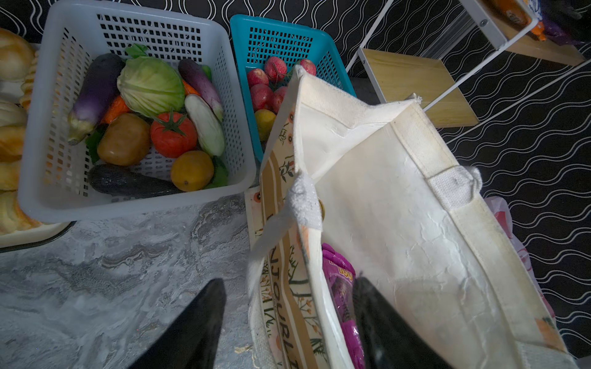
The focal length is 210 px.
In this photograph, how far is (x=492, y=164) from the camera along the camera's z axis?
58.8 centimetres

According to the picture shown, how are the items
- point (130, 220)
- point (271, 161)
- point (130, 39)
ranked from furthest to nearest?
point (130, 39) → point (130, 220) → point (271, 161)

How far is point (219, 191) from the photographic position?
0.973ft

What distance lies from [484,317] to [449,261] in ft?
0.18

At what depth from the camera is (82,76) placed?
335 millimetres

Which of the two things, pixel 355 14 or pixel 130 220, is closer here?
pixel 130 220

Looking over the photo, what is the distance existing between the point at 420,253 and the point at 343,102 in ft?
0.73

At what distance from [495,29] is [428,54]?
0.54 meters

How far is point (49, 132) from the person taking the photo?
10.34 inches

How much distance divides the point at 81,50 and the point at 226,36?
0.24 meters

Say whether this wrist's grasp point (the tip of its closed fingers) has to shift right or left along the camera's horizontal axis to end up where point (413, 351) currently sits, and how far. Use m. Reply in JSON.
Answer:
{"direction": "right", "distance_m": 0.040}

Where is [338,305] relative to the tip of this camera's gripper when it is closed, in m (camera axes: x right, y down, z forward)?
(0.064, 0.112, 0.176)

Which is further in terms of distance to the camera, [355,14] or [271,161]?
[355,14]

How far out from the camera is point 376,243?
0.33 m

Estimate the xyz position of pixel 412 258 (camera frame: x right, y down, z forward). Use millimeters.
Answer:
(168, 109, 283)

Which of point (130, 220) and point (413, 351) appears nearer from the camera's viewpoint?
point (413, 351)

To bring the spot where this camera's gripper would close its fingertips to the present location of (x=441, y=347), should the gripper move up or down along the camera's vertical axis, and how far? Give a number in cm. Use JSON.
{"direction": "down", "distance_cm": 13.1}

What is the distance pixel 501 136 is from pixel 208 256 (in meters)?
0.78

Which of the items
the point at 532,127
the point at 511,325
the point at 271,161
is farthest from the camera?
the point at 532,127

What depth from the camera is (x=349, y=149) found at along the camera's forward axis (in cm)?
29.1

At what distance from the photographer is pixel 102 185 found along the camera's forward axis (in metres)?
0.30

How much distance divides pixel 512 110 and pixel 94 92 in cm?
91.2

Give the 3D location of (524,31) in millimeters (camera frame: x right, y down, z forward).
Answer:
(265, -149, 233)

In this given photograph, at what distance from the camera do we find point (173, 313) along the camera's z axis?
12.13 inches

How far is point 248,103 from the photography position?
37.1cm

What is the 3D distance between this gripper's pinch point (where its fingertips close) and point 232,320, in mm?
304

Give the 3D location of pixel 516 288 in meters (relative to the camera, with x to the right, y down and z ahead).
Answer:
(0.232, 0.111, 0.212)
